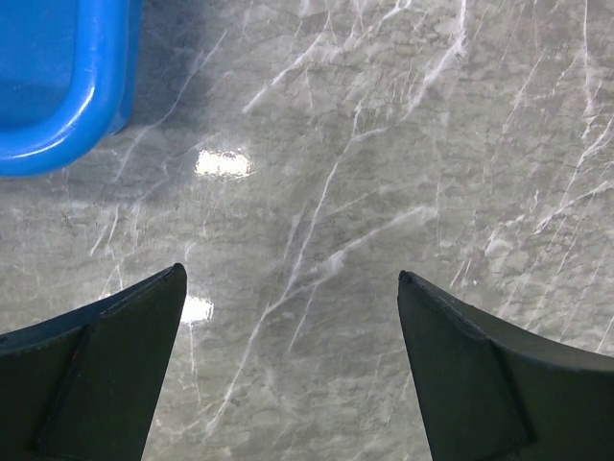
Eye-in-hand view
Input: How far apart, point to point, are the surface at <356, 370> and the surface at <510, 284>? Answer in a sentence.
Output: distance from the surface at <356, 370> to the surface at <510, 284> is roughly 0.149 metres
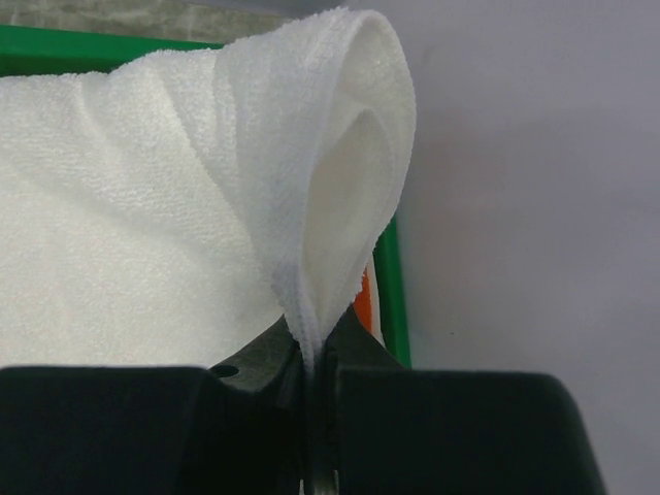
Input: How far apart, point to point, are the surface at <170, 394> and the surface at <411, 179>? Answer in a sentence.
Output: distance from the surface at <170, 394> to the surface at <411, 179> is roughly 0.228 metres
